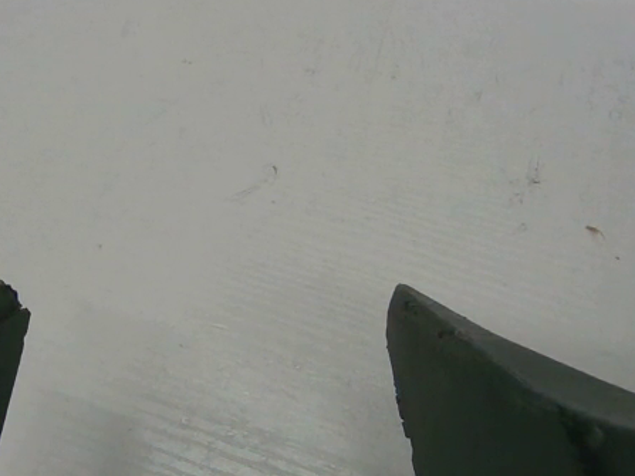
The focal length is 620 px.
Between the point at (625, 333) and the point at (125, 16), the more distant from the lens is the point at (125, 16).
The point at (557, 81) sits 27.2 centimeters from the camera.
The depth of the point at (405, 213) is 23.6 centimeters.
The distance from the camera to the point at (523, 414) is 9.1 centimeters.
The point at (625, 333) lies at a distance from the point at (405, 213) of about 8.0 centimeters.
